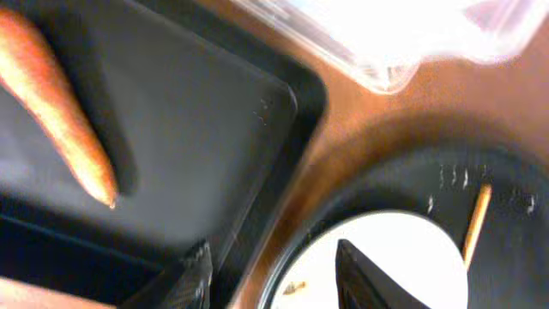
Is the point at (247, 251) nearer than 40 cm to the camera or not? True or false? True
black tray visible? True or false? True
depth of the point at (30, 79)
Use cm. 15.5 cm
